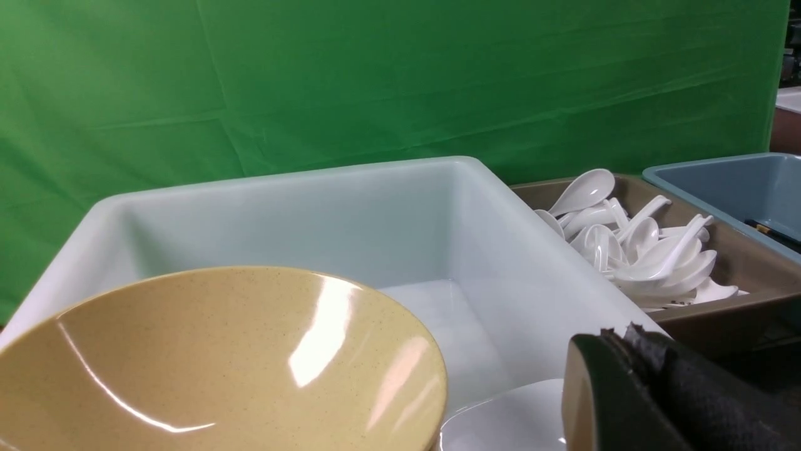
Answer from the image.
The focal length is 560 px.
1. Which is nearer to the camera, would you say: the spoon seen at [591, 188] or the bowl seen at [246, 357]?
The bowl
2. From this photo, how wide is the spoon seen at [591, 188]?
Approx. 3.7 centimeters
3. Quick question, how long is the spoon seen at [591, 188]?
Approx. 8.3 centimeters
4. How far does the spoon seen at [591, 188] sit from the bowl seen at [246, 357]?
Approx. 48.6 centimeters
